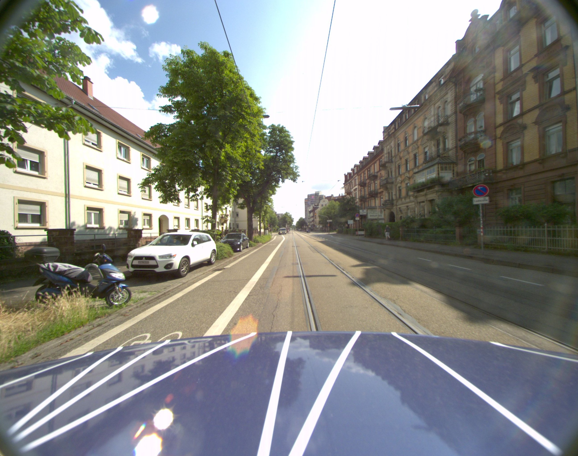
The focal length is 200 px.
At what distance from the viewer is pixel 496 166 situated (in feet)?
56.2

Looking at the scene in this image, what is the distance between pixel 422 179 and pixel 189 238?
1019 inches

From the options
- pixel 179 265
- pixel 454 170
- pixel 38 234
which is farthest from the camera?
pixel 454 170

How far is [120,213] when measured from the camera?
17593mm

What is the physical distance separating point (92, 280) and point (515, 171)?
2526 cm

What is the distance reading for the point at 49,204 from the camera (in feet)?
40.3

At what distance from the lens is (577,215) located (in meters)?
12.3

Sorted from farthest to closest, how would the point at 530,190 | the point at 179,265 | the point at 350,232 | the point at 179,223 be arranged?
the point at 350,232
the point at 179,223
the point at 530,190
the point at 179,265

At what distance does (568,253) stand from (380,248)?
29.8 feet

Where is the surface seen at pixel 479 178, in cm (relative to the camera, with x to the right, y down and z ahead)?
(1646, -453, 1761)

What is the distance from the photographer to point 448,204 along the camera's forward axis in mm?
15308

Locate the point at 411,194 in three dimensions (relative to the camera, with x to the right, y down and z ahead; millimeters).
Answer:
(17593, -5115, 29377)

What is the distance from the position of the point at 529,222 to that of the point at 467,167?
1190 cm

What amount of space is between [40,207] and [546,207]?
2920 centimetres

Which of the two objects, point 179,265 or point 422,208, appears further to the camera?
point 422,208

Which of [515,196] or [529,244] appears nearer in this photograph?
[529,244]

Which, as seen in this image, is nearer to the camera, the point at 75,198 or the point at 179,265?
the point at 179,265

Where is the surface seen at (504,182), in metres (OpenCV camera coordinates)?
(17.41, -3.92, 16.47)

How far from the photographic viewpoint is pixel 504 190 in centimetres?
1655

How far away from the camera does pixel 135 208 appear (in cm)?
1901

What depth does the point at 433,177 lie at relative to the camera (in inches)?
861

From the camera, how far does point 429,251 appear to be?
13.0m

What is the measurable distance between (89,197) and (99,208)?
3.44ft
